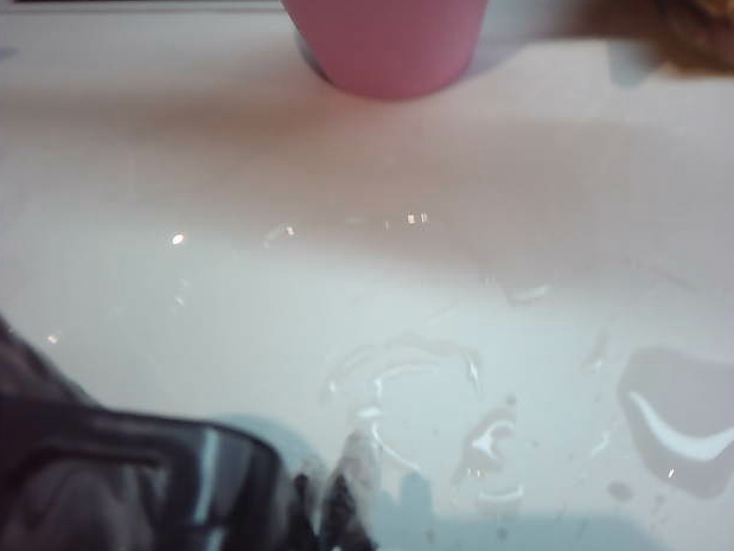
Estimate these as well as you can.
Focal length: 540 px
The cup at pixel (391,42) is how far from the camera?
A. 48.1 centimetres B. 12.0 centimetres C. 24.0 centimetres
C
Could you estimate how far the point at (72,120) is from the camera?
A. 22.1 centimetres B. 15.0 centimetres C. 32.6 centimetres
C
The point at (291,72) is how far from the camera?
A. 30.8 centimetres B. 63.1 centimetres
A
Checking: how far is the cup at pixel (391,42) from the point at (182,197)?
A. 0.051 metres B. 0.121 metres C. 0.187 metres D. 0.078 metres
B
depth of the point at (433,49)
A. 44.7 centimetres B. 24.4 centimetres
B
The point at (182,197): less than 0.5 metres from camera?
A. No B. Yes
B
